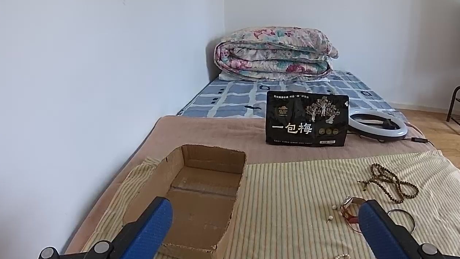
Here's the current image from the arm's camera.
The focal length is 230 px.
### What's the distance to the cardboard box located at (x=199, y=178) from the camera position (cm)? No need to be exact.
approx. 48 cm

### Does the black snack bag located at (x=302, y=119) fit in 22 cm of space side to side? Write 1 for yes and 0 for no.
1

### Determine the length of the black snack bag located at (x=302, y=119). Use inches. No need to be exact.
approx. 9 in

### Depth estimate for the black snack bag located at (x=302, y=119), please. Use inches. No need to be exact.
approx. 24 in

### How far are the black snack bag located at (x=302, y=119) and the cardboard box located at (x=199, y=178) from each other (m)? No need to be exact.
approx. 0.32 m

